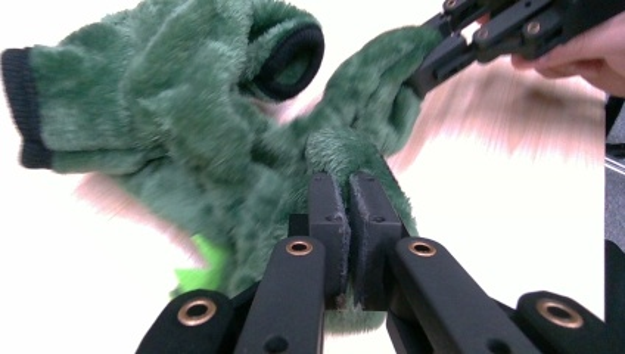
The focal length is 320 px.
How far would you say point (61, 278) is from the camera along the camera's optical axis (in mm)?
152

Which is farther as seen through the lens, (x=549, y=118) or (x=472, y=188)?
(x=549, y=118)

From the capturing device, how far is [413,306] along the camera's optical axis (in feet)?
0.197

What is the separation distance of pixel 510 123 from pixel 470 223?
102 mm

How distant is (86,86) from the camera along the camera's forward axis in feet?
0.471

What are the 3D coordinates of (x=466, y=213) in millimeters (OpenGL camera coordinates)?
(95, -22, -198)

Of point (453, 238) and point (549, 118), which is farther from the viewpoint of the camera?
point (549, 118)

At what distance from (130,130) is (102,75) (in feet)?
0.086

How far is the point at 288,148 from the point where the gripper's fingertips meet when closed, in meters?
0.059

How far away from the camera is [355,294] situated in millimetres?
82

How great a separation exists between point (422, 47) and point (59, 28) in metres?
0.264

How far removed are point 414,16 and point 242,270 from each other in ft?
0.936

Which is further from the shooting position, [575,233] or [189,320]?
[575,233]

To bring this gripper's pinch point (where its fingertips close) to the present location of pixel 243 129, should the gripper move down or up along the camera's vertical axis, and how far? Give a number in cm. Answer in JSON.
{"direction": "up", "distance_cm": 3.1}

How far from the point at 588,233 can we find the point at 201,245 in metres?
0.235

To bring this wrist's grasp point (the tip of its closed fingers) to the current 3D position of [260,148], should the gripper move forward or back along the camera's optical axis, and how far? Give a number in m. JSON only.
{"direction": "forward", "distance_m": 0.055}

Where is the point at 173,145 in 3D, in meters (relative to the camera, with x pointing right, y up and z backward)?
(-0.067, 0.015, -0.154)

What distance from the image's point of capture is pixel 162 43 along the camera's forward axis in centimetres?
14.0

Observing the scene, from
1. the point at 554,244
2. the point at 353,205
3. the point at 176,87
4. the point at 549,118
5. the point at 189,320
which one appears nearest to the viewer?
the point at 189,320

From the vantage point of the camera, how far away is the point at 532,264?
0.185 metres

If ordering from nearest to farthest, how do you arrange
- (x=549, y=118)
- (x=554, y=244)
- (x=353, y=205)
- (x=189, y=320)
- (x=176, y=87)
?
(x=189, y=320), (x=353, y=205), (x=176, y=87), (x=554, y=244), (x=549, y=118)

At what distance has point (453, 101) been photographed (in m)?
0.250

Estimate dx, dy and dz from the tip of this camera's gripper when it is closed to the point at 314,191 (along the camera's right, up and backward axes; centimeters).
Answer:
(-0.9, 0.3, 1.8)

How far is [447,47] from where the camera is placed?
18.1 cm

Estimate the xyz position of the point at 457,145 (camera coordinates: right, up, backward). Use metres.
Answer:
(0.103, 0.023, -0.226)

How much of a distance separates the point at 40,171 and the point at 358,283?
0.638 feet

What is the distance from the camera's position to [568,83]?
0.279m
